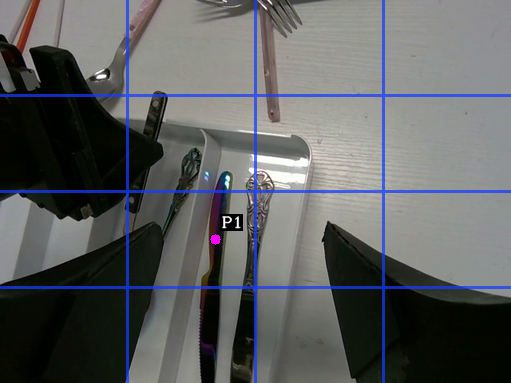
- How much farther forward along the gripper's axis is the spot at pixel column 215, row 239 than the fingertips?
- ~7.5 centimeters
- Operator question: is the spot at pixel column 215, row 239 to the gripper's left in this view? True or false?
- true
